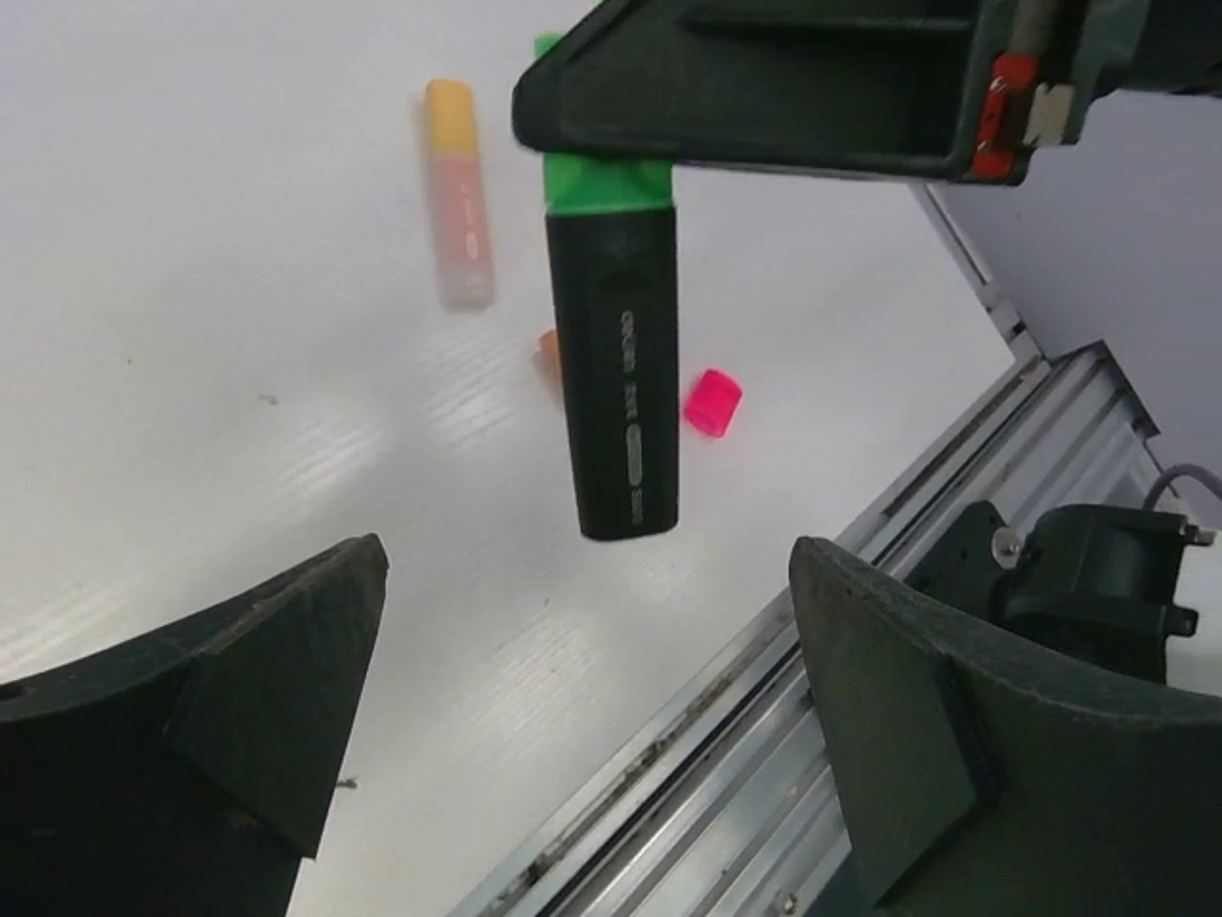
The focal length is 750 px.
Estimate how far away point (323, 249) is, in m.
0.345
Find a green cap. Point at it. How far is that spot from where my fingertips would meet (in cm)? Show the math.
Where the fingertips would meet: pixel (586, 550), depth ≈ 14.9 cm
Green cap: pixel (579, 182), depth ≈ 14.4 cm
Forward = object depth - fingertip depth = 14.4 - 14.9 = -0.5 cm
Right of the fingertips ≈ -0.1 cm
Down from the fingertips ≈ -7.1 cm
Distance = √(forward² + right² + down²) = √((-0.5)² + (-0.1)² + (-7.1)²) = 7.1 cm
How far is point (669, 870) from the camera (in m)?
0.352
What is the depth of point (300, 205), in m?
0.345
